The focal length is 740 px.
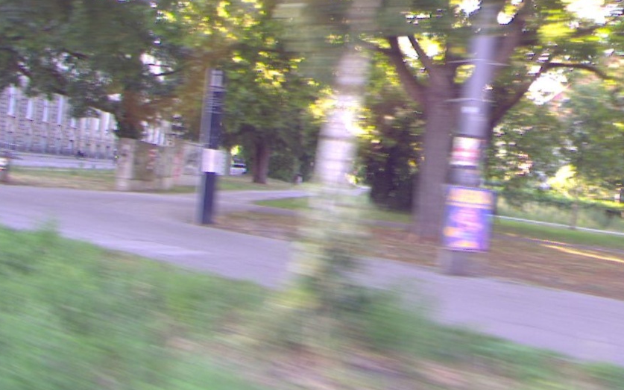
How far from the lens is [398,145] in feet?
92.9

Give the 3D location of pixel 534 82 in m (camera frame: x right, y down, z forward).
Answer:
(7.00, -3.46, 22.57)

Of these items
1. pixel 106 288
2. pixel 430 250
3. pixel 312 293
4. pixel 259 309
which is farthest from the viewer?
pixel 430 250

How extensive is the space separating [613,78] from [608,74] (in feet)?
0.64

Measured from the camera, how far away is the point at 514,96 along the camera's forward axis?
2318cm

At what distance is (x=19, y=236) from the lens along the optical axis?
987 cm

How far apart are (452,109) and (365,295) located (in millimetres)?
8766

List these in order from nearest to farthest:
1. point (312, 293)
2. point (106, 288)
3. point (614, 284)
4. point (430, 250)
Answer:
point (312, 293)
point (106, 288)
point (614, 284)
point (430, 250)

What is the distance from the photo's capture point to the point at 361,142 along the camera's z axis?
2396 centimetres

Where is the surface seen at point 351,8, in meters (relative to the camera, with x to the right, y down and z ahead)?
(0.30, -1.28, 5.33)

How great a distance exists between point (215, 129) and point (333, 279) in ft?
31.1

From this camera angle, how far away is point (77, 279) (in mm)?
6924

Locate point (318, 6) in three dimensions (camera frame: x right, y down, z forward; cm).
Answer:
(7, -128, 532)

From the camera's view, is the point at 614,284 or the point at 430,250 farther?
the point at 430,250

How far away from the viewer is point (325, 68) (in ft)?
17.6

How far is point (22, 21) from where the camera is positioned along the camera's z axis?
13544mm

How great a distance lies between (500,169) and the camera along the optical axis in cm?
2766

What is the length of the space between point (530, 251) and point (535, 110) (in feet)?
48.0

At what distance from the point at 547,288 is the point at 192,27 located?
14528 millimetres

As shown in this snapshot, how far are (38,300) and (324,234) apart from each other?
7.76 feet

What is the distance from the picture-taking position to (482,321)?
7294mm

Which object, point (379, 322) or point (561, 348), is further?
point (561, 348)

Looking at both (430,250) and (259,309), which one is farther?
(430,250)
